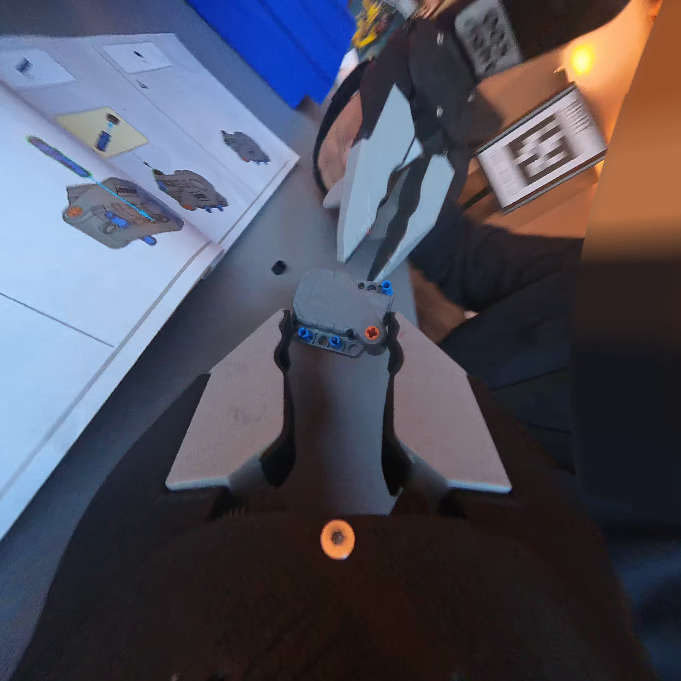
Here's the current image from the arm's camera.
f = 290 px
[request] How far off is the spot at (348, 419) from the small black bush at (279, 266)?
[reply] 115 mm.
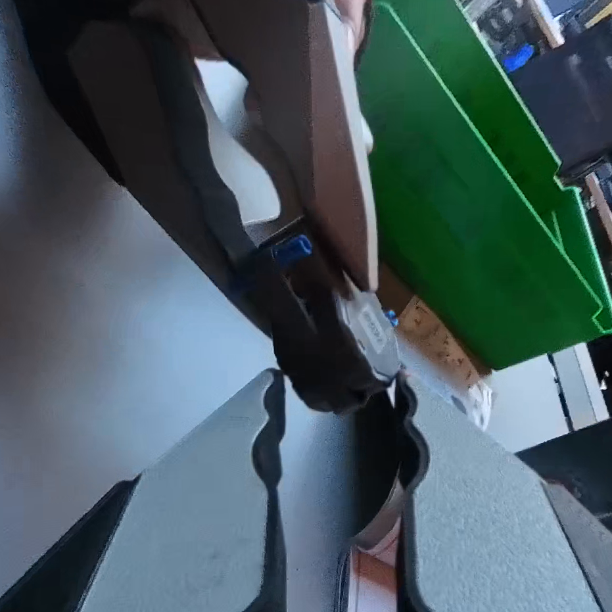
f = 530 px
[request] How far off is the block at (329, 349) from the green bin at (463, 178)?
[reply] 234 mm.
